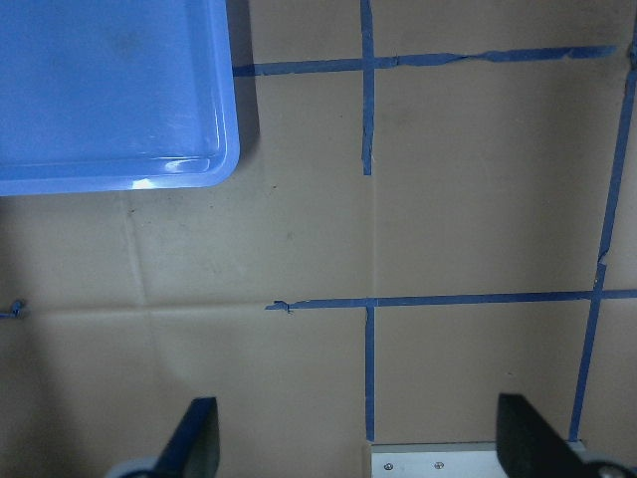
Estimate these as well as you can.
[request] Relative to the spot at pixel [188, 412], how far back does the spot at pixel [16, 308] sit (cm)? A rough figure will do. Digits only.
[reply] 37
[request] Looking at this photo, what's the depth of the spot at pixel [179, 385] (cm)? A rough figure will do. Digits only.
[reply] 53
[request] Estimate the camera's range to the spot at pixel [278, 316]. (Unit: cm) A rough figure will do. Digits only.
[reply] 50
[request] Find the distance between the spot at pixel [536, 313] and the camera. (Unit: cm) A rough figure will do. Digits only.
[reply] 49
